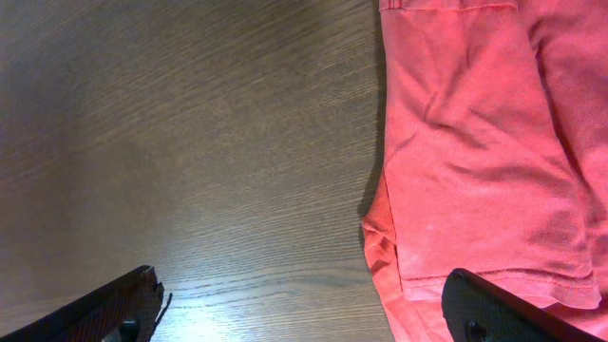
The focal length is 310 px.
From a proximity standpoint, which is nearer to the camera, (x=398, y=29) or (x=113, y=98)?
(x=398, y=29)

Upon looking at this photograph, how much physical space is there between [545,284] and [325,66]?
195mm

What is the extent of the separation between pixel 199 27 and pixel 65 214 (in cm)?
24.6

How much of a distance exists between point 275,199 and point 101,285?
23.7 centimetres

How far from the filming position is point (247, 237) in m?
0.257

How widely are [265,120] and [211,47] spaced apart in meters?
0.067

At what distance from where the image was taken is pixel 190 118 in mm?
245

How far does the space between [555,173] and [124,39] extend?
31.5 cm

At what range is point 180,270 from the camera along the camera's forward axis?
0.288 metres

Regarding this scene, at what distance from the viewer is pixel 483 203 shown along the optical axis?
0.192m

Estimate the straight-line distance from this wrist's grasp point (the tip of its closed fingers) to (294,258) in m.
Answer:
0.159

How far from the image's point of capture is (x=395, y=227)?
20.7 cm

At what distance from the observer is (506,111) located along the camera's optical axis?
0.174 m

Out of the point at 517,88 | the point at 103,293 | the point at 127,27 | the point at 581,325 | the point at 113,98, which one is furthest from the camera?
the point at 113,98

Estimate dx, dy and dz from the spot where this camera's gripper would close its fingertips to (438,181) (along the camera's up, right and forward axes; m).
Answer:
(0.027, 0.087, 0.100)

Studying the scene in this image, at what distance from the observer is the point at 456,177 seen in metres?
0.191

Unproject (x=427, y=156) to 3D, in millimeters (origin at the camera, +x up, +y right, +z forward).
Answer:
(8, 79, 191)

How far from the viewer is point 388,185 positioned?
0.202 metres

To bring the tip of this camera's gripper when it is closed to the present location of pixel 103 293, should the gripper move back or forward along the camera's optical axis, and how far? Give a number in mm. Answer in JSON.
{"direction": "back", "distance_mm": 23}

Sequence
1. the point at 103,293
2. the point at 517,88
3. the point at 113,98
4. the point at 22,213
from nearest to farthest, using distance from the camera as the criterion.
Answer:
the point at 103,293 < the point at 517,88 < the point at 113,98 < the point at 22,213

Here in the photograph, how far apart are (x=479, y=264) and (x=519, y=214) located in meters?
0.042

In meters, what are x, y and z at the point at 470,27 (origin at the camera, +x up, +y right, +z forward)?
(0.078, 0.092, 0.166)

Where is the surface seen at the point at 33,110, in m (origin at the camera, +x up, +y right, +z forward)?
(0.057, -0.258, 0.294)

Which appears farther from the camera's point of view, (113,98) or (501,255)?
(113,98)

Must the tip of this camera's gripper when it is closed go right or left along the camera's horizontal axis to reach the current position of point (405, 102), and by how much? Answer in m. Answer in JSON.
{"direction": "right", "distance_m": 0.063}

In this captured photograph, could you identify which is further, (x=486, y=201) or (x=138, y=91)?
(x=138, y=91)

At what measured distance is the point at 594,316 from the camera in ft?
0.618
